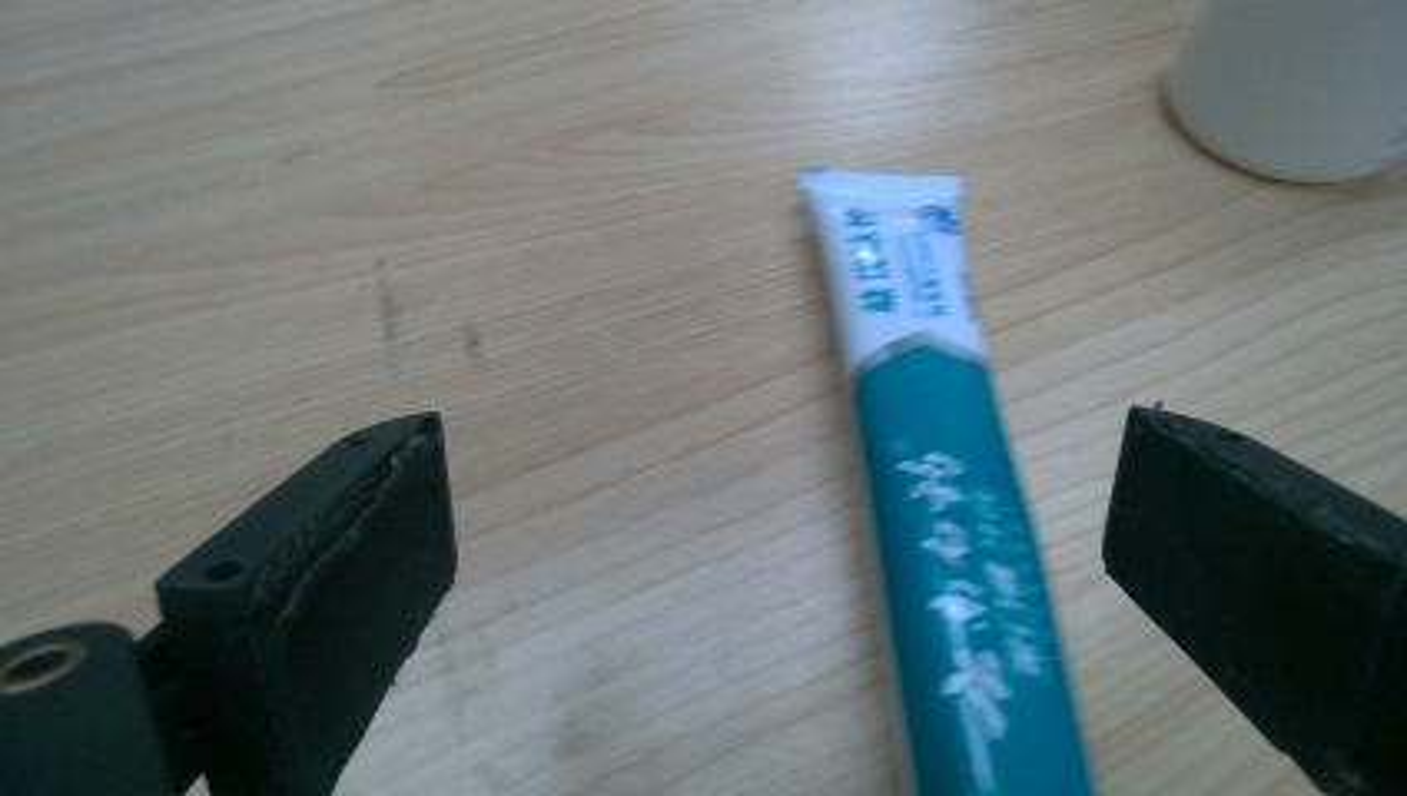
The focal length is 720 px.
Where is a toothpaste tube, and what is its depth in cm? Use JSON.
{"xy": [973, 645], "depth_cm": 12.7}
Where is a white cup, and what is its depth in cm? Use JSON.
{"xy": [1285, 77], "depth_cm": 19.0}
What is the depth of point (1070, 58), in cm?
24.6
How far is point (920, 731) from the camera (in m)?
0.125
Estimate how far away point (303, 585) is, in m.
0.062
